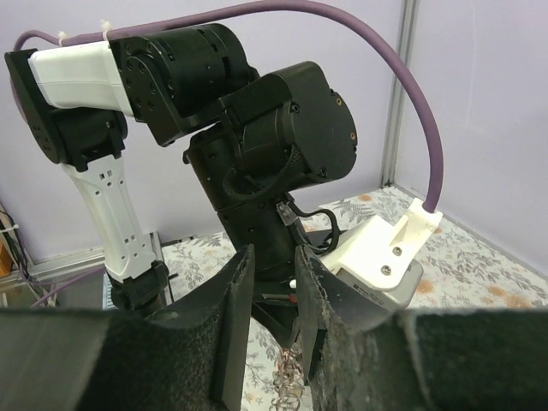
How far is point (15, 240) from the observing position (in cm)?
73.1

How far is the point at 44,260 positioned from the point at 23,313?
0.932 metres

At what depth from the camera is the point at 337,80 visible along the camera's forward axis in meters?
0.878

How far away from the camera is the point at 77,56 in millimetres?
277

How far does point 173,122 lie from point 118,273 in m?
0.375

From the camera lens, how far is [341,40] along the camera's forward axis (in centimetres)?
83.0

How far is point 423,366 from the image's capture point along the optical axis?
0.031m

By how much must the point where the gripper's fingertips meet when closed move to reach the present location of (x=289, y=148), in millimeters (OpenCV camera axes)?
(7, -51, 29)

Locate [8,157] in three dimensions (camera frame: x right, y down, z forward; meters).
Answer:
(-0.545, -0.104, 0.671)

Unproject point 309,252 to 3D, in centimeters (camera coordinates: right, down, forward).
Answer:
(1.3, 1.7, 13.4)

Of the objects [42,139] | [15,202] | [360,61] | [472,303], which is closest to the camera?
[42,139]

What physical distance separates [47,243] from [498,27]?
1093 mm

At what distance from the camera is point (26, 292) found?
2.354 feet

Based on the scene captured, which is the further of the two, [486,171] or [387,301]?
[486,171]

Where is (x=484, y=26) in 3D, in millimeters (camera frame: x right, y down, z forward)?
(436, -384, 696)

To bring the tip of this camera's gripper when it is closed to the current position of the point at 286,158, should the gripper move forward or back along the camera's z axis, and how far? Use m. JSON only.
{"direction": "forward", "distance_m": 0.034}

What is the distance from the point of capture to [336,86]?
2.905 feet

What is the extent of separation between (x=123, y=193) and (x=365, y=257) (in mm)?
376

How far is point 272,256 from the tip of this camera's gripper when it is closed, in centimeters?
9.9

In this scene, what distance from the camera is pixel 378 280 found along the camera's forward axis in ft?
0.622

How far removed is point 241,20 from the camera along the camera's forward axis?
0.722 meters

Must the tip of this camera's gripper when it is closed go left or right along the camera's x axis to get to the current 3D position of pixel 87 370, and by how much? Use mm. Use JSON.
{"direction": "left", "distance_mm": 17}

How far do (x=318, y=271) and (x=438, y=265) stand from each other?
709 millimetres

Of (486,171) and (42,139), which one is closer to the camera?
(42,139)

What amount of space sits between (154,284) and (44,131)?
285mm

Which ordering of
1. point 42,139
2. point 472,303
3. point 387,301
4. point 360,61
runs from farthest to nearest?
point 360,61 → point 472,303 → point 42,139 → point 387,301

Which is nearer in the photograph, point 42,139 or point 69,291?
point 42,139
